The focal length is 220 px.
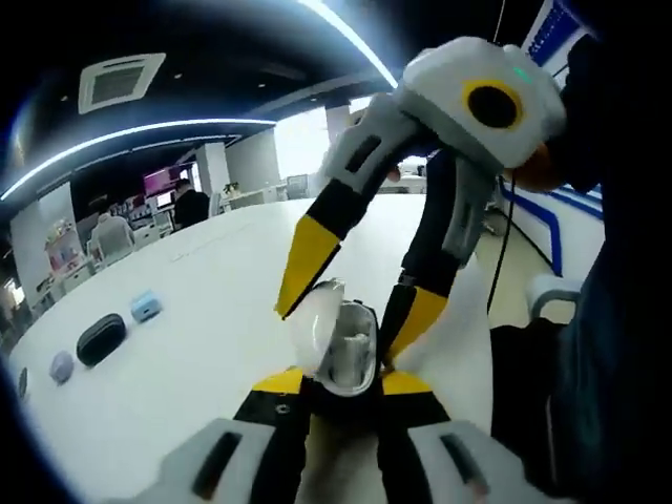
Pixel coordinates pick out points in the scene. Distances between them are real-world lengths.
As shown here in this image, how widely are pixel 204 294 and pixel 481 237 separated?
112.95 inches

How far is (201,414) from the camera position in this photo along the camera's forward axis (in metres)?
0.10

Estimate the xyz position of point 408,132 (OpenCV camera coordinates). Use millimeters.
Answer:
(36, -70, 100)

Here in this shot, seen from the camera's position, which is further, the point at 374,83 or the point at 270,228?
the point at 374,83

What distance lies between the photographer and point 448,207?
0.11 m

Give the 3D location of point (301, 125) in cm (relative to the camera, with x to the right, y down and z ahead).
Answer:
(-96.1, -341.9, 465.4)

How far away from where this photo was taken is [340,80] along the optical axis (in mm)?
3129

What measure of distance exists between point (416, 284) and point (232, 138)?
7.07 m

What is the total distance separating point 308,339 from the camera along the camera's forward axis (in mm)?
89

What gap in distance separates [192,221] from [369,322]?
239.2 centimetres

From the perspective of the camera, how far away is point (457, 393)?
0.10 meters

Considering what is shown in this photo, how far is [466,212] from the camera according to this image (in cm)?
10.9

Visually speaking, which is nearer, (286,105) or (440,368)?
(440,368)

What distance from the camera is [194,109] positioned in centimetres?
263.9

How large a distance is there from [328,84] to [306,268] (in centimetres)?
468.5

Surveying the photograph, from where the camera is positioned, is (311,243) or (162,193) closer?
(311,243)

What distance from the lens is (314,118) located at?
4464mm
